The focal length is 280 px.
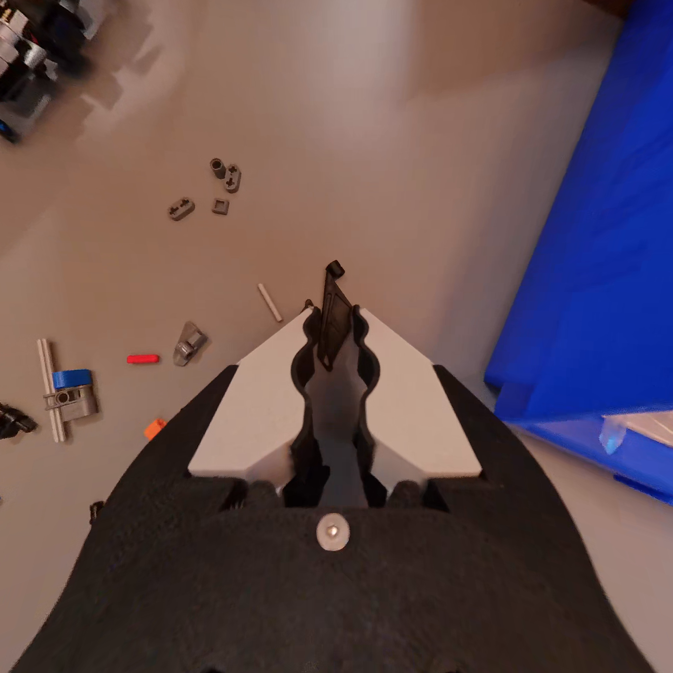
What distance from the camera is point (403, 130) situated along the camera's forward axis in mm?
168

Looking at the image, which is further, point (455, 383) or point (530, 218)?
point (530, 218)

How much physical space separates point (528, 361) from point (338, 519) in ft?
0.330

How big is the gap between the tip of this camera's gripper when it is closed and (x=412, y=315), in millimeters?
42

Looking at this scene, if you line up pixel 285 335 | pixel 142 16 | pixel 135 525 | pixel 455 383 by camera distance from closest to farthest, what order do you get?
pixel 135 525 → pixel 455 383 → pixel 285 335 → pixel 142 16

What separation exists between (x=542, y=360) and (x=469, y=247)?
84 mm

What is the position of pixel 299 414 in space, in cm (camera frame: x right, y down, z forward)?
(-1.0, 2.1, 7.6)

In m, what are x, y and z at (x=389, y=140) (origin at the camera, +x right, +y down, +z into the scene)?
(0.032, -0.116, 0.168)

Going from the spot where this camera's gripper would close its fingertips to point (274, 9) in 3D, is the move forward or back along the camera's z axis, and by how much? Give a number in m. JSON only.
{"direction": "forward", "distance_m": 0.023}

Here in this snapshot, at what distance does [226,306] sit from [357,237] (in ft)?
0.275

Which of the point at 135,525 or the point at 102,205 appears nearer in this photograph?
the point at 135,525

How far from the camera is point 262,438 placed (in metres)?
0.070

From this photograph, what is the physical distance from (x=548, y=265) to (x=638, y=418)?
81mm

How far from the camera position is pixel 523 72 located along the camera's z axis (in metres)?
0.171

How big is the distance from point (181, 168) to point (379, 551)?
0.671ft

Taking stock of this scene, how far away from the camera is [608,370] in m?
0.072

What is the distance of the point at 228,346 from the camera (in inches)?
6.15

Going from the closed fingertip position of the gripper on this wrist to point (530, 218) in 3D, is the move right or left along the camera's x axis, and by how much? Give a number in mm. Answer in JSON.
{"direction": "right", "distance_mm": 111}

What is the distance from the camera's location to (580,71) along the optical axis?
0.171 m

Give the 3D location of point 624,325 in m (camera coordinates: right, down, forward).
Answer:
(0.074, -0.003, 0.073)

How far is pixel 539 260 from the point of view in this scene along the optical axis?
0.146m

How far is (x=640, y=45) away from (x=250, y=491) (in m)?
0.256

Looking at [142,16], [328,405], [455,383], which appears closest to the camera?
[455,383]

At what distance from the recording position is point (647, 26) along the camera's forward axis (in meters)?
0.141

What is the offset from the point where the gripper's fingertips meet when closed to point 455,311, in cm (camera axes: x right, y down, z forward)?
(6.6, 0.1, 0.5)

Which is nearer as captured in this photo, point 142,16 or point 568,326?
point 568,326

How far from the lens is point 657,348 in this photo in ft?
0.200
